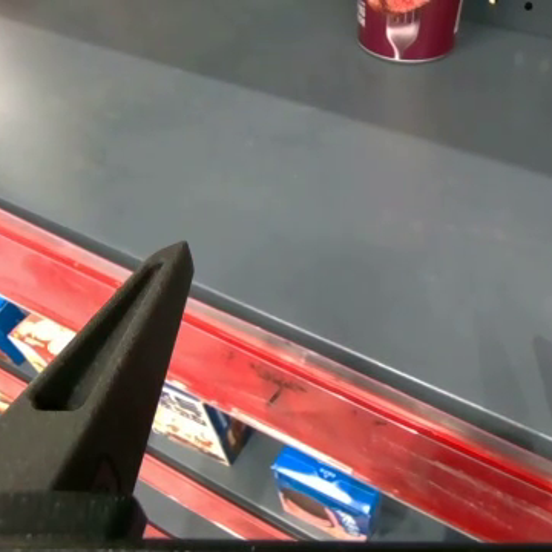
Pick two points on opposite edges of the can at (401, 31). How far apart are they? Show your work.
Real size ≈ 10.7 cm
Edge pixels: (359, 31), (456, 31)
Size in pixels = 456 - 359 = 97 px
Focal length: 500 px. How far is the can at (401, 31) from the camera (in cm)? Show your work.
Depth = focal length · real size / size in pixels = 500 · 10.7 / 97 = 55.2 cm
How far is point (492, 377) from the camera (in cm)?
29.1
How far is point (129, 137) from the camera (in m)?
0.450
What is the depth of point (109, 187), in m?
0.403
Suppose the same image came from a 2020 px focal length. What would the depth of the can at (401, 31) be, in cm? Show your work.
Depth = focal length · real size / size in pixels = 2020 · 10.7 / 97 = 222.8 cm
